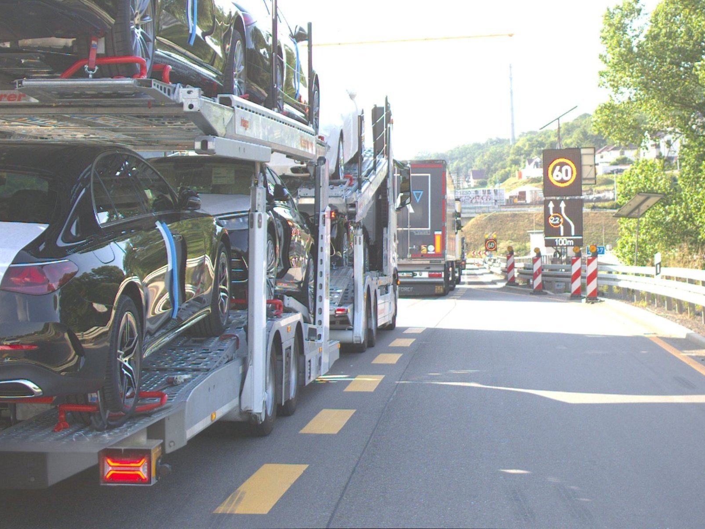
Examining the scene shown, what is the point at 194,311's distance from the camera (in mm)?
11128

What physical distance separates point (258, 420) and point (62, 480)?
354 centimetres

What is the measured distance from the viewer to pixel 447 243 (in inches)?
1724

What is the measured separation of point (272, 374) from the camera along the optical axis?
1091 cm

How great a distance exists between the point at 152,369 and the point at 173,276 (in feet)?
3.21

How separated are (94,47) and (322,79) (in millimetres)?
9065

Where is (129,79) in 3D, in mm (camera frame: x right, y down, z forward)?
(-1123, -926, 7607)

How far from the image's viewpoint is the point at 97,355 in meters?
7.33

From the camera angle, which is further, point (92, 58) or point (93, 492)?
point (92, 58)

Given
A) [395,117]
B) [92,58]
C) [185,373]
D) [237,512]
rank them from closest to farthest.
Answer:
[92,58], [237,512], [185,373], [395,117]

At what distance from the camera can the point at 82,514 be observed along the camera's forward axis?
22.9 feet

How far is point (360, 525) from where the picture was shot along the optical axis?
26.2 ft

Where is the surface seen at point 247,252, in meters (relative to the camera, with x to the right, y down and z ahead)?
(-0.71, -0.08, 10.28)

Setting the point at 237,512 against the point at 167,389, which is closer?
the point at 237,512

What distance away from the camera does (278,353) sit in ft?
37.2

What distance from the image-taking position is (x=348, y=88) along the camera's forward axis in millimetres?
20285

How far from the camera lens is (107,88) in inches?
290

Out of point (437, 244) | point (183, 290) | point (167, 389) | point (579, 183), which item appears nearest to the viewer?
point (167, 389)

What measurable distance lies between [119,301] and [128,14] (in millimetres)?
1507

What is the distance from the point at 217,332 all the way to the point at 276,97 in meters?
1.87

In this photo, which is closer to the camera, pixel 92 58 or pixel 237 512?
pixel 92 58

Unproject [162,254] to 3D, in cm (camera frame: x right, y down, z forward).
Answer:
(-110, -6, 875)

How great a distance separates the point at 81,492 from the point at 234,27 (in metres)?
4.84
